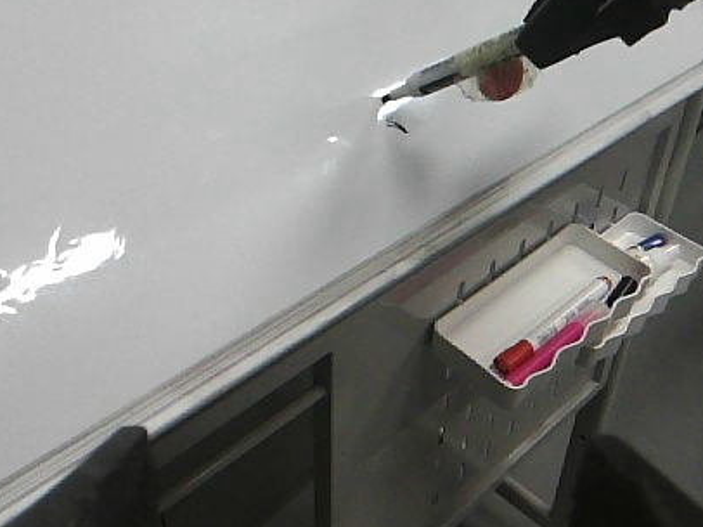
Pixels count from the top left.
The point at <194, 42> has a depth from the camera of 43 centimetres.
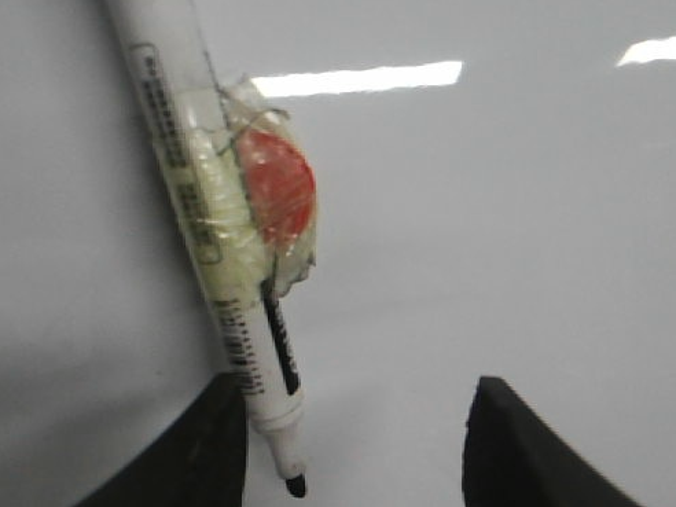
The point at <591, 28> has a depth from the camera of 17 centimetres.
